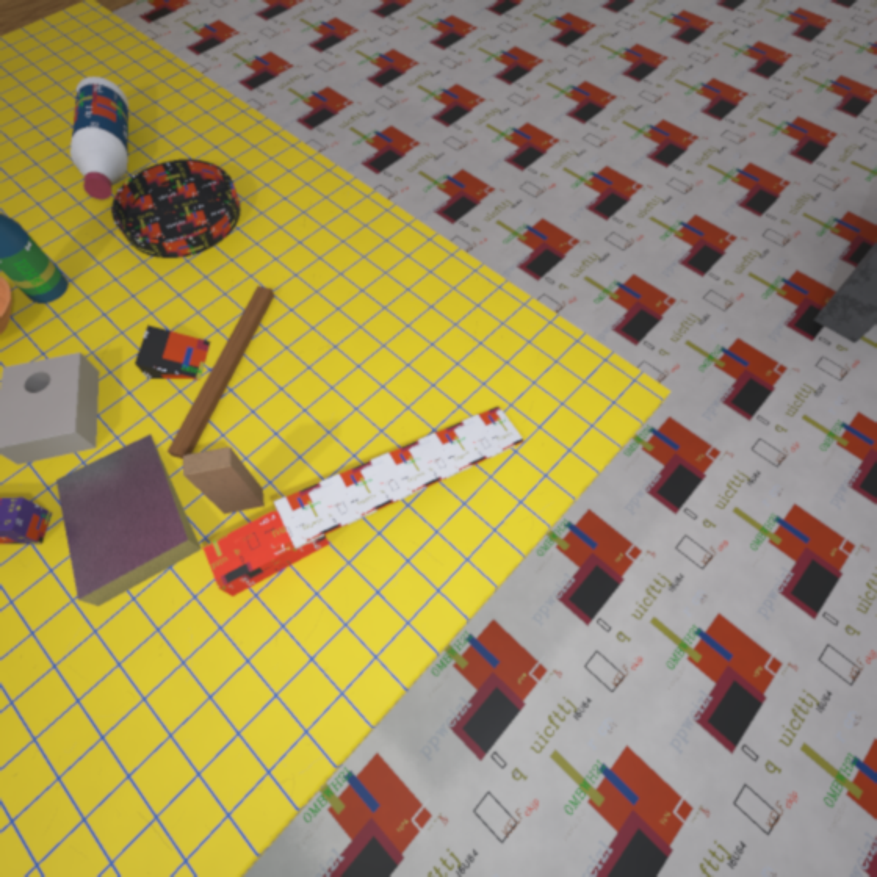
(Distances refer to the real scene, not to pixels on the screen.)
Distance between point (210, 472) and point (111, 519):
14 cm
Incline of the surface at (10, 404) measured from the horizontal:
0°
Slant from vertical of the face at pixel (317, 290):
90°
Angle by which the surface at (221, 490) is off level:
90°
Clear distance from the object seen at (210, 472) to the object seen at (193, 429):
6 cm
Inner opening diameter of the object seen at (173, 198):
14 cm
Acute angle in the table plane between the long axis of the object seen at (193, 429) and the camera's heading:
16°
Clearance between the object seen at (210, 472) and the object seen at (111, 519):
3 cm
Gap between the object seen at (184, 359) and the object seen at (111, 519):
7 cm
